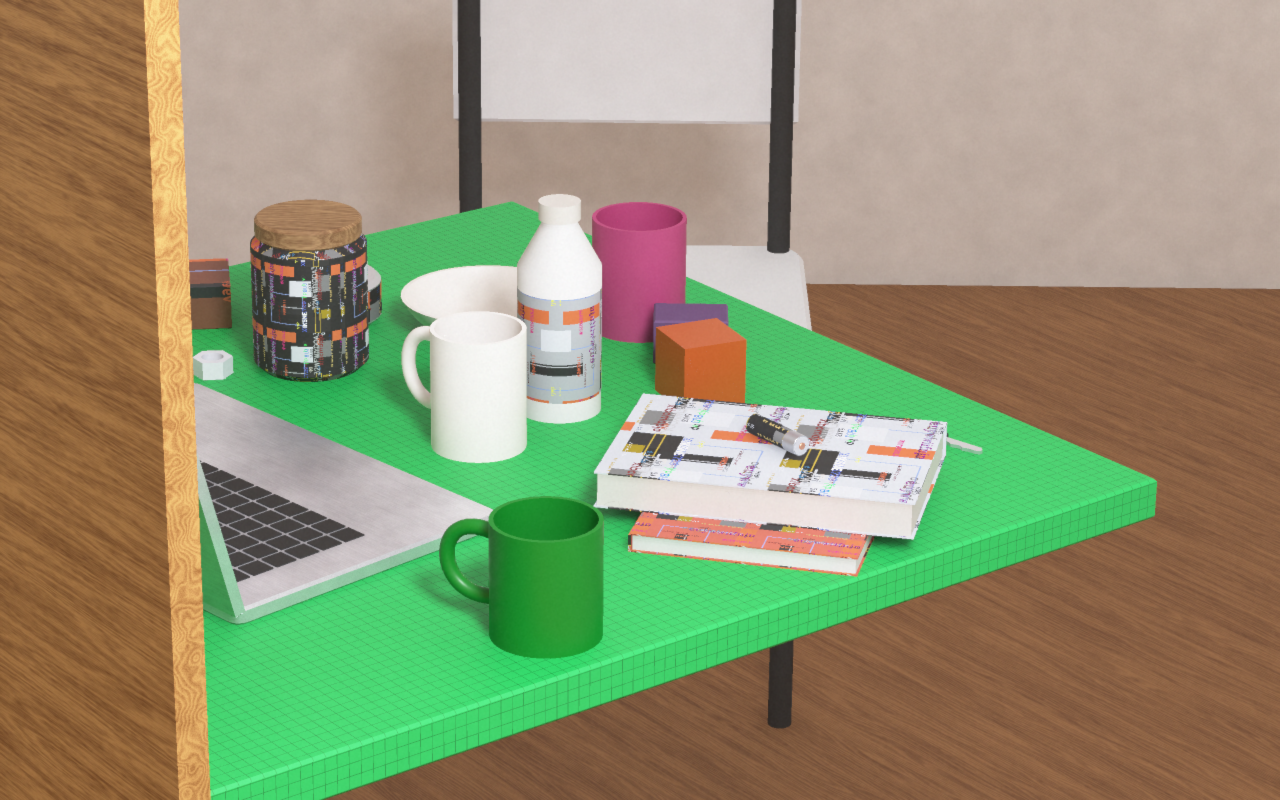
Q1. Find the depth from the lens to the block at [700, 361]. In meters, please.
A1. 2.46 meters

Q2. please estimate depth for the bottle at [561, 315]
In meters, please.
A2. 2.42 meters

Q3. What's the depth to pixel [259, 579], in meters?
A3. 2.17 meters

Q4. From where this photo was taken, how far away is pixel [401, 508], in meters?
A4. 2.27 meters

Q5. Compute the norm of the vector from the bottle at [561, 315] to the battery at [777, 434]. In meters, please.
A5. 0.20 meters

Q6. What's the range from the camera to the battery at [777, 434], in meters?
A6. 2.30 meters

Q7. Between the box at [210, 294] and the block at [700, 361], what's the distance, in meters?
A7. 0.40 meters

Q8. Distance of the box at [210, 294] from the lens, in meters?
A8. 2.61 meters

